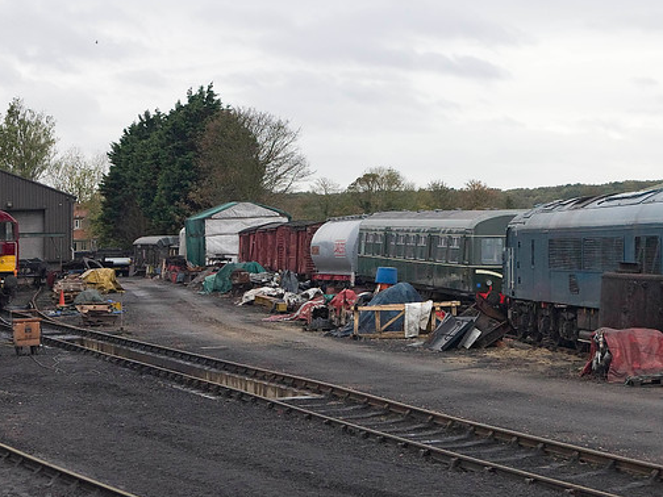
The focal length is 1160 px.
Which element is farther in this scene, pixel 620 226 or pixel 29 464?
pixel 620 226

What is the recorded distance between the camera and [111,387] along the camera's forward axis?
21.4 metres

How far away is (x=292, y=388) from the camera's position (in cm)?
2042

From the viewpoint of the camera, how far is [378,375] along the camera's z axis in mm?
22285

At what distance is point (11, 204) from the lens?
215 feet

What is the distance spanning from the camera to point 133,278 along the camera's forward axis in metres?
76.1

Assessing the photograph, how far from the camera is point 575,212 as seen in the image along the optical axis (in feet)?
81.1

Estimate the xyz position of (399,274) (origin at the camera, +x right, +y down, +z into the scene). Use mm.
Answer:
(2256, 854, 38490)

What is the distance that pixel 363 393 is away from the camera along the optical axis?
60.8 ft

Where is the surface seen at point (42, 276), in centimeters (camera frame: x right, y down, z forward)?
(-1391, 138, 5665)

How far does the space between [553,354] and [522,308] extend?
254 centimetres

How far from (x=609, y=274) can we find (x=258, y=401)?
7145 millimetres

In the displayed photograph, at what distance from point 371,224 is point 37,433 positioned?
2630 centimetres

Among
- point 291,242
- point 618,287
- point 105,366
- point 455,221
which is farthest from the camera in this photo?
point 291,242

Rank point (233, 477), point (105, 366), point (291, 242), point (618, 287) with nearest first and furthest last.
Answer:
point (233, 477) < point (618, 287) < point (105, 366) < point (291, 242)

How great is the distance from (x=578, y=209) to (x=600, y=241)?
2.17 metres

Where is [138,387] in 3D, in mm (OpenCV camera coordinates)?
(-3526, 2545, 21368)

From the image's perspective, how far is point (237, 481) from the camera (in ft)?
41.0

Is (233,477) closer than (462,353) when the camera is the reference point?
Yes

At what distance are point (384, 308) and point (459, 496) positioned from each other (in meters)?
19.2

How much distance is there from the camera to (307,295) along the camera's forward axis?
41465 mm

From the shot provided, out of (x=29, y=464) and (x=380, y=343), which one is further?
(x=380, y=343)

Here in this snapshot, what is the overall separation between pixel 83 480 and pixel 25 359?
14920 mm
